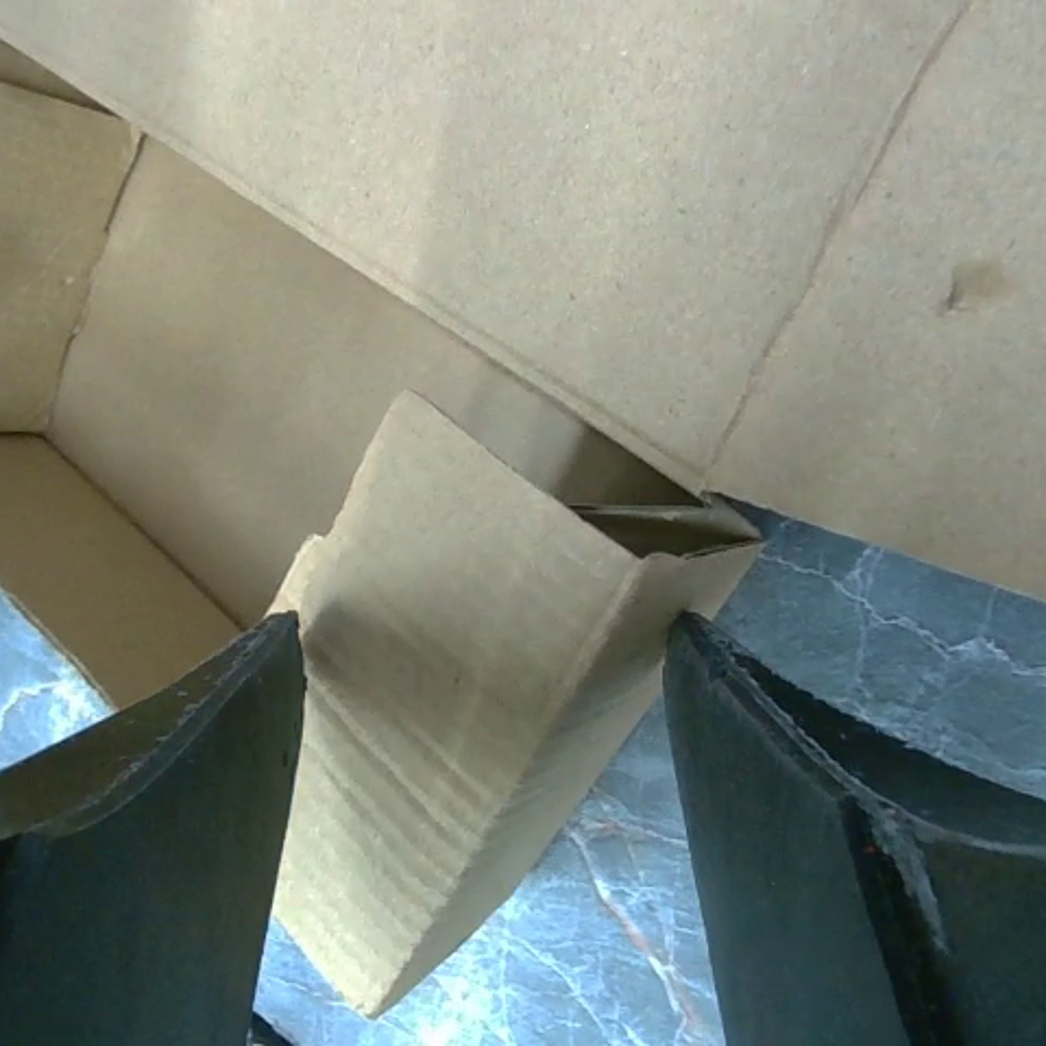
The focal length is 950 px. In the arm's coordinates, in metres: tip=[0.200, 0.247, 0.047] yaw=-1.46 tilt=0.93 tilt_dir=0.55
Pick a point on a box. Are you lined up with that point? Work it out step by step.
Box: pixel (916, 271)
Going straight down, the gripper lands at: (481, 632)
Error right in the image ≈ 0.064 m
Error up in the image ≈ 0.048 m
Image right, in the arm's axes = (cos(yaw), sin(yaw)) = (cos(-1.46), sin(-1.46)) = (0.111, -0.994)
Image up, in the arm's axes = (-sin(yaw), cos(yaw)) = (0.994, 0.111)
Move = error right · image right + error up · image up = 0.064 · (0.111, -0.994) + 0.048 · (0.994, 0.111) = (0.055, -0.058) m
Target = tip + move = (0.200, 0.247) + (0.055, -0.058) = (0.255, 0.189) m
Length of the move = √(0.055² + (-0.058)²) = 0.080 m
Lined up (within 0.02 m)? 0.080 ≥ 0.02, so no
